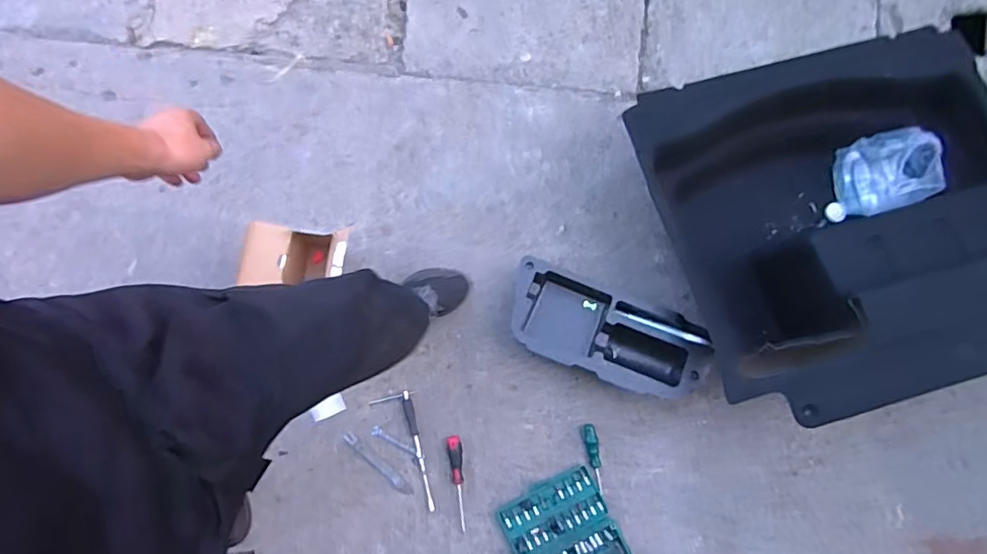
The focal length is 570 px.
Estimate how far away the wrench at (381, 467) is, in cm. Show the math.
Opposite edges: (344, 433), (410, 493)
Physical size across the line of sight ≈ 20.5 cm
Apparent size = √((410 - 344)² + (493 - 433)²) = 89 px
Depth = focal length × physical size / apparent size = 570 × 20.5 / 89 = 131.3 cm
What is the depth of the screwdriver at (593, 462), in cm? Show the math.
Opposite edges: (583, 424), (603, 494)
Physical size across the line of sight ≈ 16.9 cm
Apparent size = √((603 - 583)² + (494 - 424)²) = 73 px
Depth = focal length × physical size / apparent size = 570 × 16.9 / 73 = 132.0 cm
